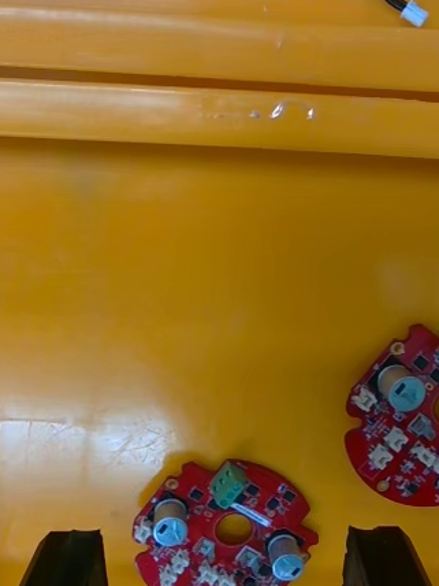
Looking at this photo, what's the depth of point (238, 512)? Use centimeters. About 27.0cm from the camera.
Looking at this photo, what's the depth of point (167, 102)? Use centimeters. About 14.3cm from the camera.
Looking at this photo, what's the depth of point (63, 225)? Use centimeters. About 22.2cm from the camera.
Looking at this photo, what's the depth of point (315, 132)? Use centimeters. About 14.6cm from the camera.
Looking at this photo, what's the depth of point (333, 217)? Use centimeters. About 22.0cm from the camera.
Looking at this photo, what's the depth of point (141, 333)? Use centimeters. About 24.0cm from the camera.
